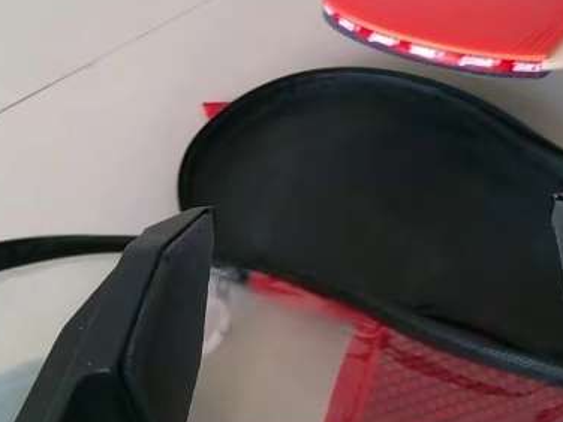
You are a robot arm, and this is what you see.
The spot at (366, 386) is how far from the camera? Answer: The camera is 225 mm from the spot at (366, 386).
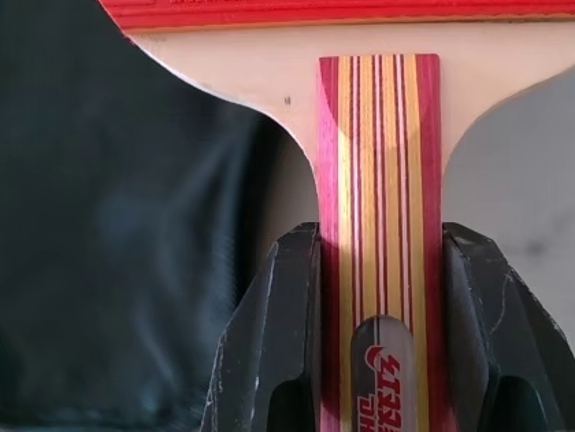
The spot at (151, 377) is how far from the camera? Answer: The camera is 186 mm from the spot at (151, 377).
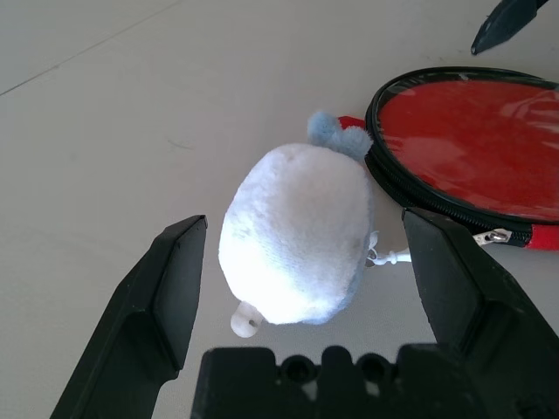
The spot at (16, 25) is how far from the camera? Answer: The camera is 429 mm from the spot at (16, 25).
